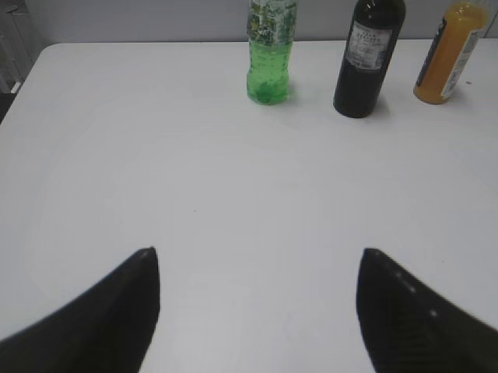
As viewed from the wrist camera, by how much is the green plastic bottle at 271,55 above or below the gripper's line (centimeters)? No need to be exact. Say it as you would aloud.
five centimetres up
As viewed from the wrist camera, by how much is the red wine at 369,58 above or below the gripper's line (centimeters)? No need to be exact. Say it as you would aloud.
four centimetres up
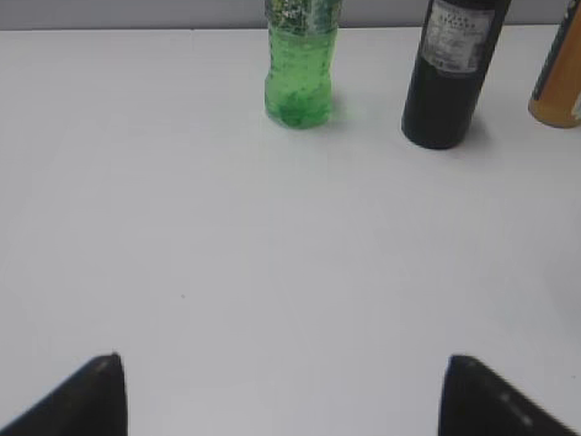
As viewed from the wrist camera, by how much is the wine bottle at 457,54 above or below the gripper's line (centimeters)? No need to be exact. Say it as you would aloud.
four centimetres up
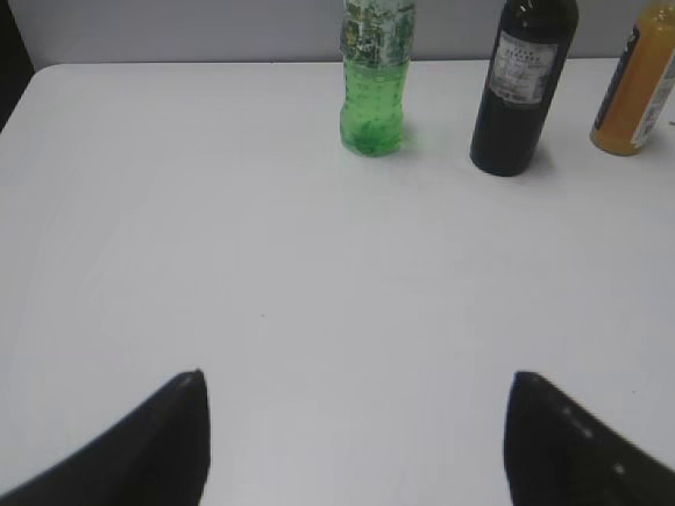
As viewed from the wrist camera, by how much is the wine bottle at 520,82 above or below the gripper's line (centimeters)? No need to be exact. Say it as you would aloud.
five centimetres up
